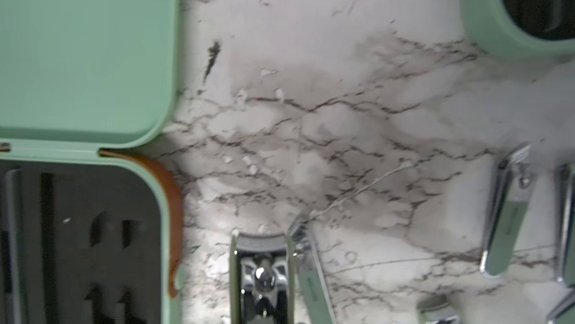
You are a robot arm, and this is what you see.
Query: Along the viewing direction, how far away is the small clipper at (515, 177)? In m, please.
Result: The range from the camera to the small clipper at (515, 177) is 0.133 m.
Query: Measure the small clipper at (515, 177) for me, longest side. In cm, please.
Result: The span of the small clipper at (515, 177) along its longest direction is 6.1 cm.
